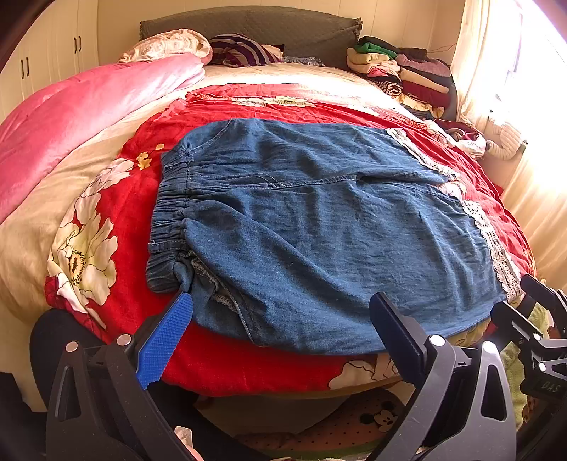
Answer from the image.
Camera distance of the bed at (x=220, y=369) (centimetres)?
Roughly 14.3 cm
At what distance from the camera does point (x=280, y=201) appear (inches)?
Roughly 8.6 in
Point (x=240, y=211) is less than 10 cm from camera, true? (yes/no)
No
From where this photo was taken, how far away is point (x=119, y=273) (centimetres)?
Roughly 16.0 cm
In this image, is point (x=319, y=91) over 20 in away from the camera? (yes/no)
Yes
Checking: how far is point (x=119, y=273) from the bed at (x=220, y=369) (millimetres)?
Roughly 126 mm
